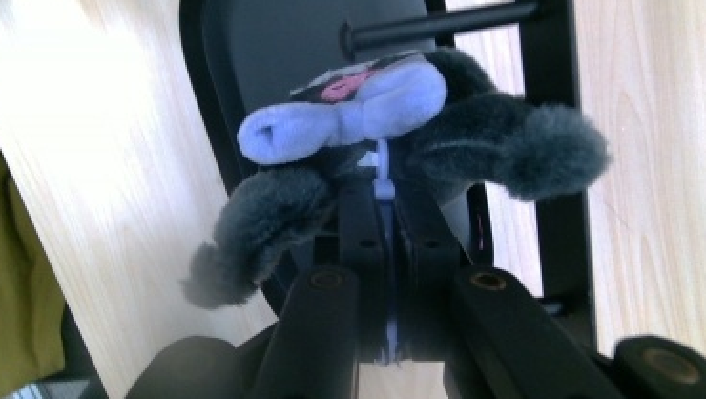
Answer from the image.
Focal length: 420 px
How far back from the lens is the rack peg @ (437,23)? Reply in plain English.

Seen from the camera, the rack peg @ (437,23) lies at a depth of 6.9 cm.

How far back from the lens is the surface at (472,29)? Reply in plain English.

Seen from the camera, the surface at (472,29) lies at a depth of 7.5 cm.

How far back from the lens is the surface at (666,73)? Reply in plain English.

Seen from the camera, the surface at (666,73) lies at a depth of 25.6 cm.

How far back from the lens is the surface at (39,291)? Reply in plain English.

Seen from the camera, the surface at (39,291) lies at a depth of 37.3 cm.

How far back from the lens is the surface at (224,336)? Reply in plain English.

Seen from the camera, the surface at (224,336) lies at a depth of 32.0 cm.

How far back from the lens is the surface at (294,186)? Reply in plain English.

Seen from the camera, the surface at (294,186) lies at a depth of 9.5 cm.

